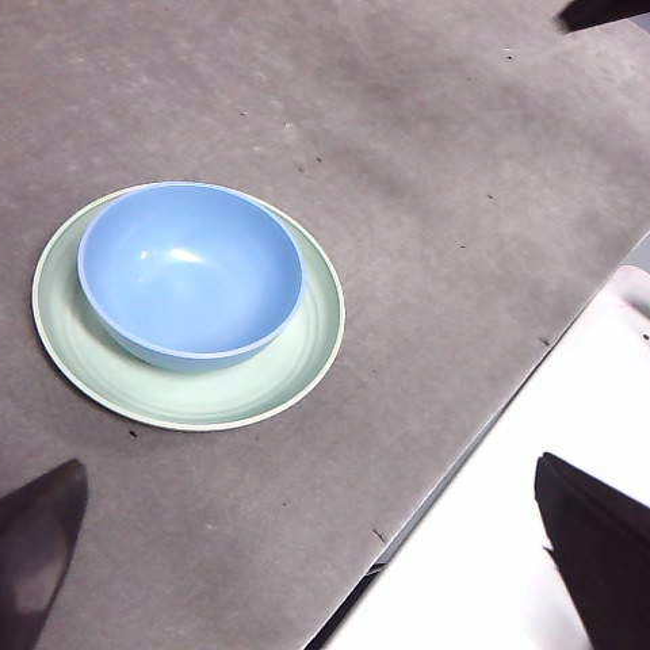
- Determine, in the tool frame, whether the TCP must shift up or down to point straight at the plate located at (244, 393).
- Down.
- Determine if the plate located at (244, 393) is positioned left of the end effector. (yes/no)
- Yes.
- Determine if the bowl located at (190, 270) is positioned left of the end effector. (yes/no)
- Yes.
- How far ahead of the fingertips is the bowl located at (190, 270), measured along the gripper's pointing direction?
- Roughly 32.2 cm.
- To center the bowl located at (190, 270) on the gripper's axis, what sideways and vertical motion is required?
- Left: 9.0 cm, down: 4.6 cm.
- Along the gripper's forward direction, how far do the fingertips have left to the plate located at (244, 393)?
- Roughly 25.1 cm.
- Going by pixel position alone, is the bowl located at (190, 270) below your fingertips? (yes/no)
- No.
